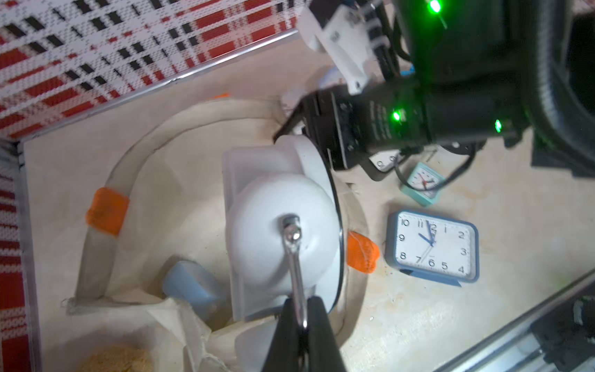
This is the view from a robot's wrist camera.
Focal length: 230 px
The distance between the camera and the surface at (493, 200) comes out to 0.465 m.
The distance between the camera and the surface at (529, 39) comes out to 0.093 m.
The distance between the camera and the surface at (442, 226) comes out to 0.424 m.
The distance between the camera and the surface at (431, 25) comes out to 0.108 m.
